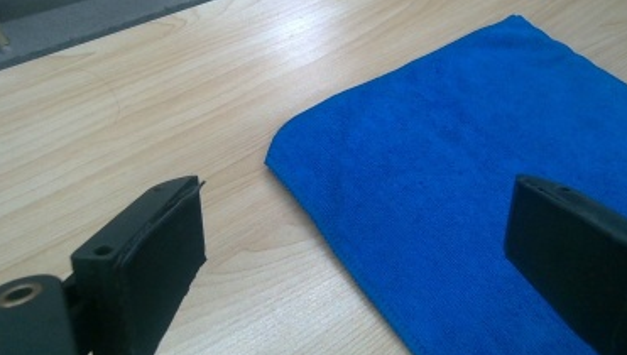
I'm checking: pixel (311, 296) further than 46 centimeters from the camera? (Y/N) N
Give me the range from the camera to pixel (438, 300). About 20.2 centimeters
Let me check the distance from pixel (583, 110) to pixel (186, 354). About 33.3 centimeters
distance from camera to pixel (480, 4)? About 37.1 centimeters
